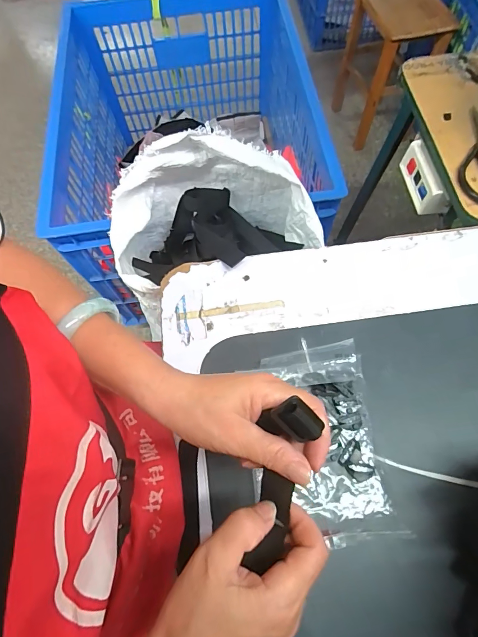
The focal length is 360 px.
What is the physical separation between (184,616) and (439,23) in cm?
161.5

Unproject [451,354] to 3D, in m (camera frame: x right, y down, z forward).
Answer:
(0.239, 0.040, 0.408)

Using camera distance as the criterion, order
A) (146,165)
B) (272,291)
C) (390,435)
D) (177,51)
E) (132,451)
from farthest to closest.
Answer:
(177,51) > (146,165) > (272,291) > (390,435) > (132,451)

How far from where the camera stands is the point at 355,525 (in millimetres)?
344

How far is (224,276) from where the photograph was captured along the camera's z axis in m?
0.468

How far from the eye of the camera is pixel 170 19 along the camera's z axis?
1.032 meters

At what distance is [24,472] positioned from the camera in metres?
0.174

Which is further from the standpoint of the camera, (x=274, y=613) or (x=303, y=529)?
(x=303, y=529)

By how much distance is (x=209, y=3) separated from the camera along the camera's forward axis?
1.016 m

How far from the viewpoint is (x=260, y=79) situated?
1.242m

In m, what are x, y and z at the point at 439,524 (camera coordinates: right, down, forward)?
(0.193, 0.198, 0.350)

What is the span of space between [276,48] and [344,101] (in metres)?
0.460

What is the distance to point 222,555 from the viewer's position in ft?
0.730

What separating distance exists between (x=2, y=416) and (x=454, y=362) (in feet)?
1.385

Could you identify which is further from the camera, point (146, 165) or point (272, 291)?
point (146, 165)

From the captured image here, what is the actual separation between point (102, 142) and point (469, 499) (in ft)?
4.037

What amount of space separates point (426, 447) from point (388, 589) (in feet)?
0.446

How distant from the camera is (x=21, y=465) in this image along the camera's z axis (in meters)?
0.173

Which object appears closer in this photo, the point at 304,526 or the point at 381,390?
the point at 304,526

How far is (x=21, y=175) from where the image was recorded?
1.408 m

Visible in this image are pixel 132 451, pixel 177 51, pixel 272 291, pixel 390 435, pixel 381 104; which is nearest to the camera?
pixel 132 451

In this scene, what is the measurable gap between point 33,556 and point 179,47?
133.1cm

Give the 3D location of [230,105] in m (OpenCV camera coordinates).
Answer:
(-0.033, -0.780, 1.322)
